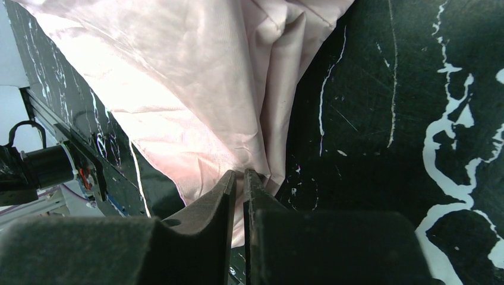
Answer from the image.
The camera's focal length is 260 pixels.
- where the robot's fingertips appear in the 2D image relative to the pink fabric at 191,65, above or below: Below
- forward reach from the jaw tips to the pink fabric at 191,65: 1.7 centimeters
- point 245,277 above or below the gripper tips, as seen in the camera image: Below
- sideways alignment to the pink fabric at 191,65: Left by 1.9 centimeters
